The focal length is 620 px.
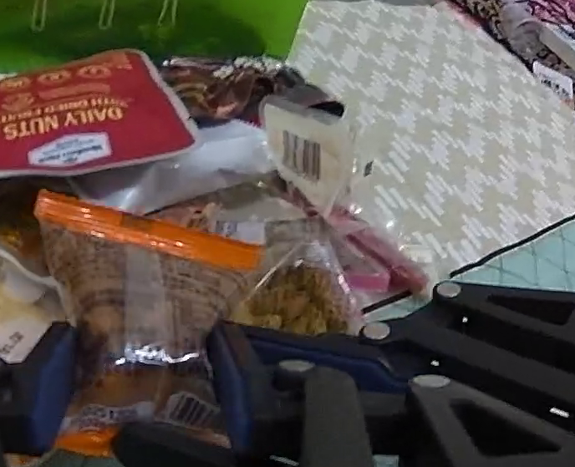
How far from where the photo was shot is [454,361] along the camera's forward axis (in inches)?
5.92

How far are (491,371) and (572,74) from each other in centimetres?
82.9

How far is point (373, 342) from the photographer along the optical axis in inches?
6.37

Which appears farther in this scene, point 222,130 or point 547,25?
point 547,25

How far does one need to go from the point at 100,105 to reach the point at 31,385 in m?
0.16

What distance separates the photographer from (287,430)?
3.81 inches

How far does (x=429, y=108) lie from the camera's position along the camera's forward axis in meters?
0.41

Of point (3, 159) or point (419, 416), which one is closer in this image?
point (419, 416)

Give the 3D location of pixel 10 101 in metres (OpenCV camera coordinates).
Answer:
(-0.112, -0.054, 0.231)

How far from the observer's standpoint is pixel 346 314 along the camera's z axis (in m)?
0.22

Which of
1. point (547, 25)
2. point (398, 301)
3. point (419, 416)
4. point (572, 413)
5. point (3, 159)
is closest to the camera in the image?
point (419, 416)

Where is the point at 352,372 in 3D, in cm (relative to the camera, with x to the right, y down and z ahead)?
(1.7, 3.4, 15.2)

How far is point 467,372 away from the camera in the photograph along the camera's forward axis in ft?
0.49

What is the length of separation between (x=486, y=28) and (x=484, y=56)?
1.167ft

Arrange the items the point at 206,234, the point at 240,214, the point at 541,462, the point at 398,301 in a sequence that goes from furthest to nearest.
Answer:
1. the point at 398,301
2. the point at 240,214
3. the point at 206,234
4. the point at 541,462

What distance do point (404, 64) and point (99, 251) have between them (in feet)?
1.17

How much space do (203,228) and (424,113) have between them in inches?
9.06

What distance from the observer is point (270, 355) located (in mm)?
147

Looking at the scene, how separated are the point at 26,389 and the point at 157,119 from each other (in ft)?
0.50

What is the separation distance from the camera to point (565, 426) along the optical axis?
134 mm

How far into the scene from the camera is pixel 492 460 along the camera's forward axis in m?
0.07

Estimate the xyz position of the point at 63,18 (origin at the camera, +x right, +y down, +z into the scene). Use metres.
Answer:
(-0.111, -0.110, 0.289)

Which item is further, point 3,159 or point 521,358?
point 3,159
